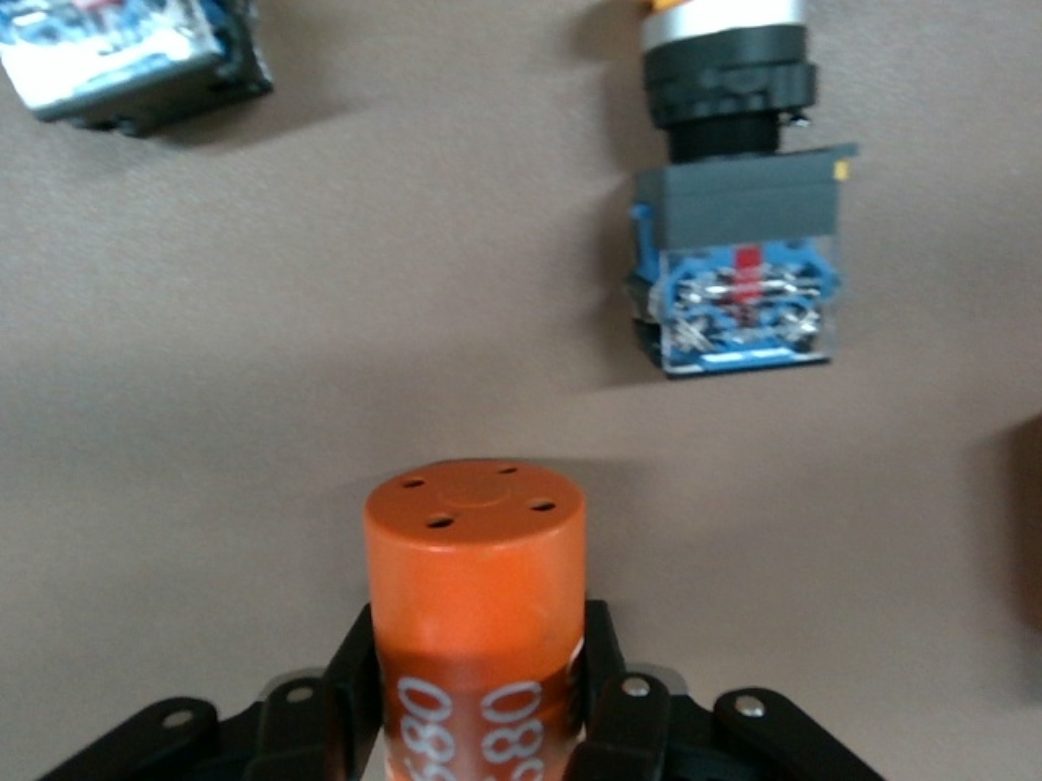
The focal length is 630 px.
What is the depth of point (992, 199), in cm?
14.1
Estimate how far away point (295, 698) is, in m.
0.113
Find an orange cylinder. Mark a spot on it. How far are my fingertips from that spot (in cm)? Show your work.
Where the fingertips would meet: at (486, 636), depth ≈ 16.4 cm
Orange cylinder: at (476, 544), depth ≈ 11.1 cm
Ahead = object depth - fingertip depth = 11.1 - 16.4 = -5.3 cm
Right of the fingertips ≈ 0.2 cm
Down from the fingertips ≈ -3.6 cm
Straight-line distance = √(ahead² + right² + down²) = √((-5.3)² + 0.2² + (-3.6)²) = 6.4 cm
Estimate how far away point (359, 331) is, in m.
0.141
